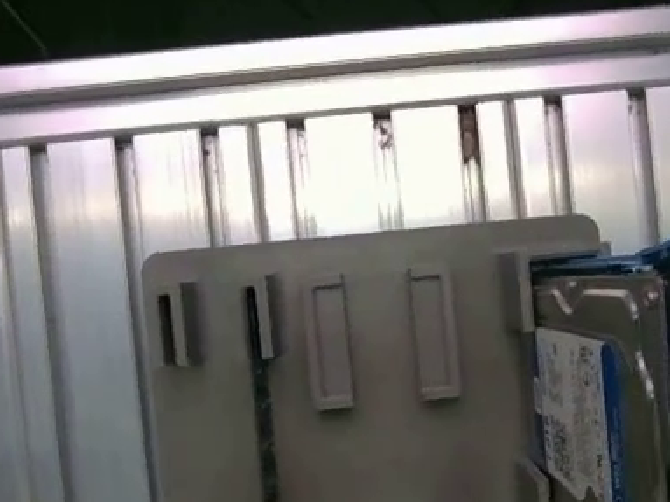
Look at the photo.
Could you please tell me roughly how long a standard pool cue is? About 1.5 metres
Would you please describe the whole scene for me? A grey plate with rounded corners and several raised rectangular features stands in front of a shiny, grooved metal surface. At the right is what looks like a hard drive, with a white and blue label and some blue parts around it. The area along the top of the view is dark.
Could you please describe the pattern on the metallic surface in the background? It has a series of roughly vertical grooves running between shiny, silvery strips.
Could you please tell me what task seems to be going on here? Possibly placing or removing a hard drive
From the camera, how far is the disk seen at [593, 411]? 21.3 cm
